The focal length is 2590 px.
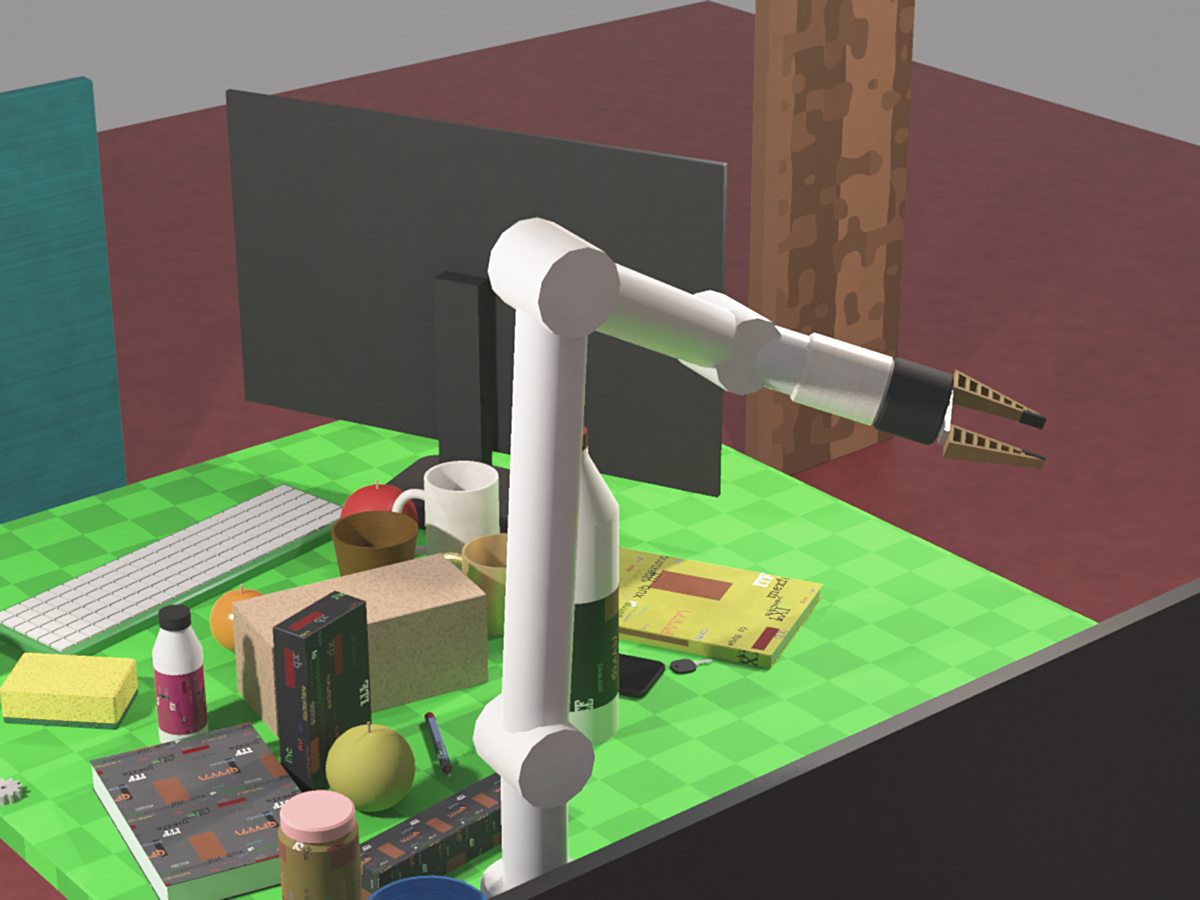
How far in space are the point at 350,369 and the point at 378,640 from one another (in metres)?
0.54

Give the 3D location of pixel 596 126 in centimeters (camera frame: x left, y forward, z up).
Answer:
(1.0, 739.7, 92.3)

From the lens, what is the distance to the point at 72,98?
178.85 inches

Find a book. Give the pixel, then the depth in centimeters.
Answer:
[199,812], 230.5 centimeters

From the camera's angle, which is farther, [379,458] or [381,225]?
[379,458]

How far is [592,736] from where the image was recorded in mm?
2462

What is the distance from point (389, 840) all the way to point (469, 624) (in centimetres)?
34.2

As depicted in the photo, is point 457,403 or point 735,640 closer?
point 735,640

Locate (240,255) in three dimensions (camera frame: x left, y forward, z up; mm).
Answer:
(411, 2967, 223)

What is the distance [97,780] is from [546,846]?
47.2 cm

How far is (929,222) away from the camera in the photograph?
664.1 centimetres

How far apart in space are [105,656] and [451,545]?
1.242ft

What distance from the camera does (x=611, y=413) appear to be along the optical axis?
2.82m

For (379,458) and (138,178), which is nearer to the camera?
(379,458)

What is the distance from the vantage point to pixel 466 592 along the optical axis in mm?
2540

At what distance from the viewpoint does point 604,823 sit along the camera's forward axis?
2343 millimetres

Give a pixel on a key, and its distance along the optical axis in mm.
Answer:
(687, 665), 2603 mm

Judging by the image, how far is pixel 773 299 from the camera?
5047 millimetres

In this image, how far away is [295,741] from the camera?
236.7 cm
